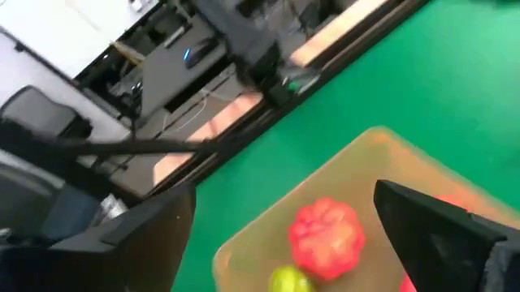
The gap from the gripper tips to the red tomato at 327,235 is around 7in.
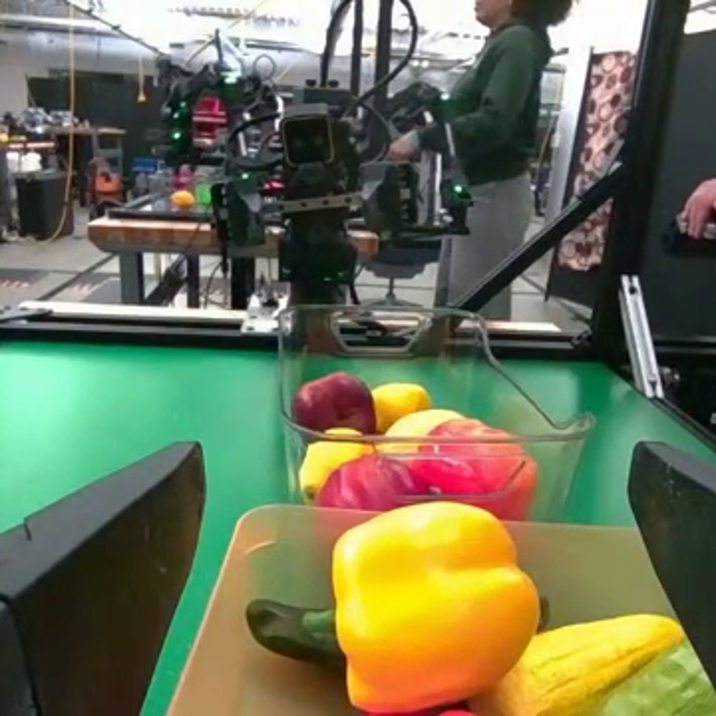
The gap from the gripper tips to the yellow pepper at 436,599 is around 6in.
